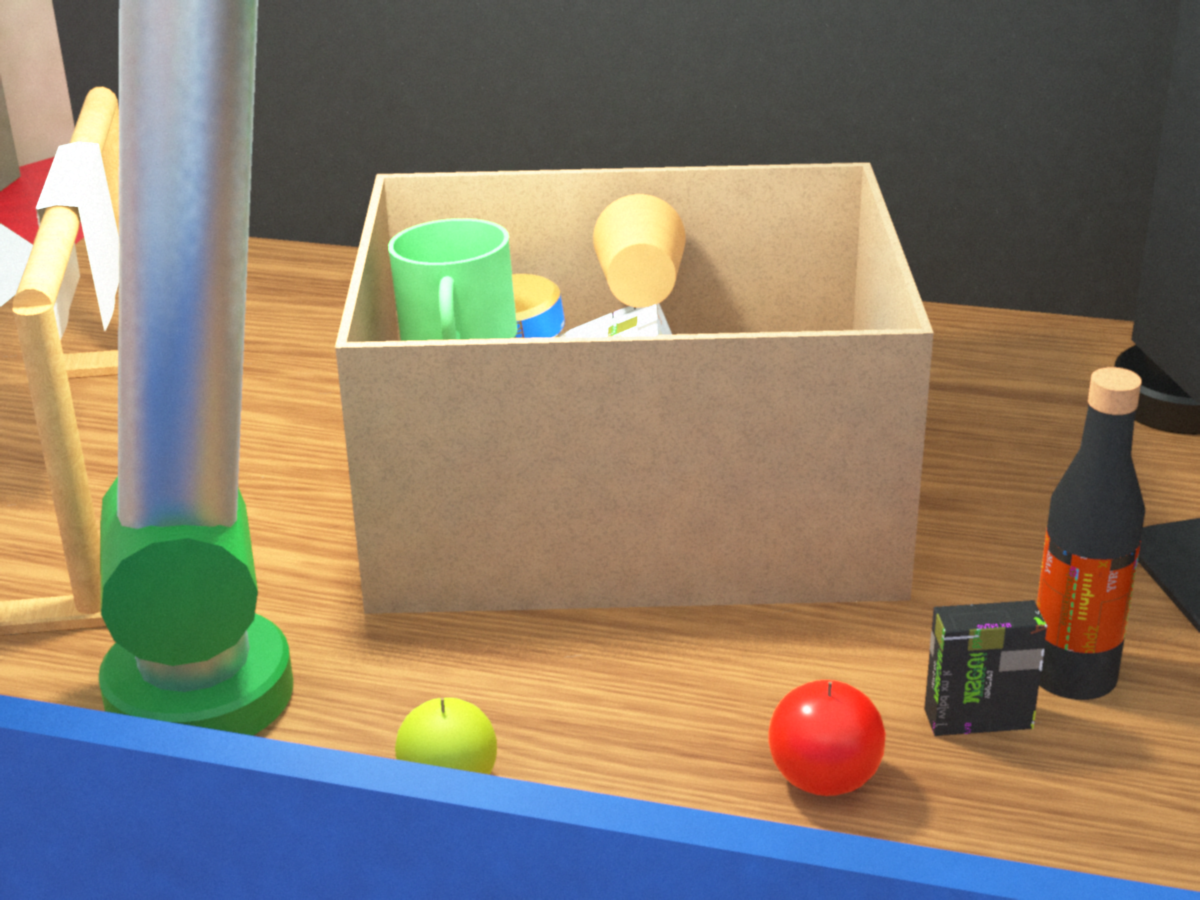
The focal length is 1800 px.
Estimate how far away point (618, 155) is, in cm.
173.7
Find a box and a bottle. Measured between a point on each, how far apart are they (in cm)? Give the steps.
Box: at (984, 667), depth ~ 115.8 cm
Bottle: at (1093, 547), depth ~ 115.1 cm
Difference across the image ~ 10.3 cm
Depth difference = 115.8 - 115.1 = 0.7 cm
Distance = sqrt(difference across the image**2 + depth difference**2) = sqrt(10.3**2 + 0.7**2) = 10.3 cm
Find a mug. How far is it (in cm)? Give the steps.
Location: (453, 287)
Edges: (394, 287), (511, 276)
Apparent span = sqrt((511 - 394)**2 + (287 - 276)**2) = 118 px
Real span ~ 8.6 cm
Distance = focal length * real span / apparent span = 1800 * 8.6 / 118 = 131.2 cm
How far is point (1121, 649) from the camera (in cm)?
120.9
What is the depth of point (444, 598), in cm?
130.9
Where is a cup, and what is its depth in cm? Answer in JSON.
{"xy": [640, 248], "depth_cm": 137.3}
